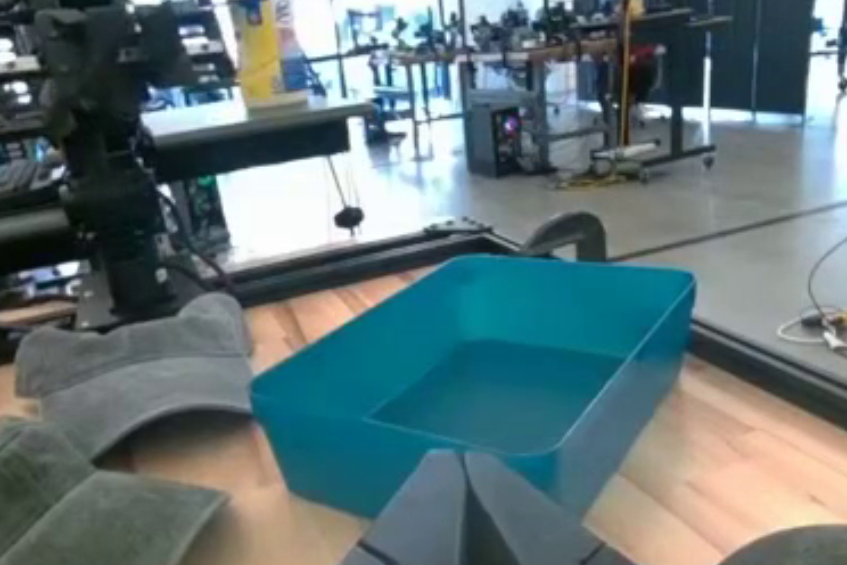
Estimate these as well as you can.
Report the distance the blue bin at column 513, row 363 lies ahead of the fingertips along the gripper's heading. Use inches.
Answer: Around 16.5 in
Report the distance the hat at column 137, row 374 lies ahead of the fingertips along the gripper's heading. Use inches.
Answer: Around 14.6 in
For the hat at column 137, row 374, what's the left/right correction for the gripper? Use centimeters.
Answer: 18.5 cm to the left
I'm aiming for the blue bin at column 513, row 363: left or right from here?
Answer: Right
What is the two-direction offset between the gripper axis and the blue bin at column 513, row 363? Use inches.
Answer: 3.1 in to the right and 5.6 in down
